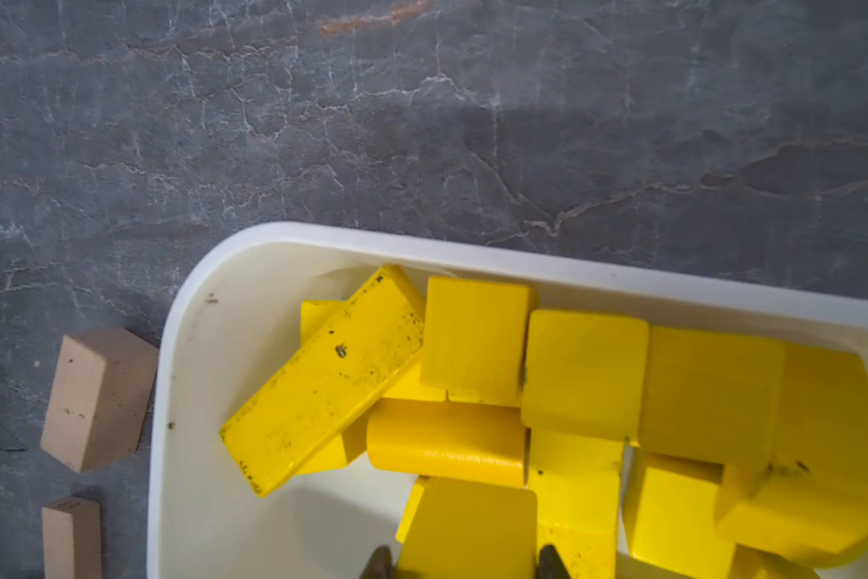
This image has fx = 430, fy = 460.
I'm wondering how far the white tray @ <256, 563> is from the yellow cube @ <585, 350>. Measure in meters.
0.163 meters.

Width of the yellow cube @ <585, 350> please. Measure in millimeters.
29 millimeters.

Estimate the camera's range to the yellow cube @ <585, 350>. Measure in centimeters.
11.0 centimeters.

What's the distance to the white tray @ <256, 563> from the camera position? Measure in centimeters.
18.2 centimeters.

